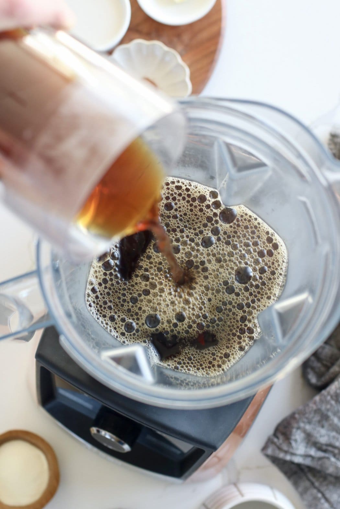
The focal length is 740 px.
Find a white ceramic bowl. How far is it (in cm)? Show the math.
Position in the image: (156, 66)
Edge pixels: (119, 46), (191, 86)
Span in the image = √((191 − 119)² + (86 − 46)²) = 82 px
True span ≈ 9.3 cm
Depth = focal length × true span / span in the image = 740 × 9.3 / 82 = 83.9 cm
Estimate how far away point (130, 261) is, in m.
0.661
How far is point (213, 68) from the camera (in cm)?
85.2
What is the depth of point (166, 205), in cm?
67.7
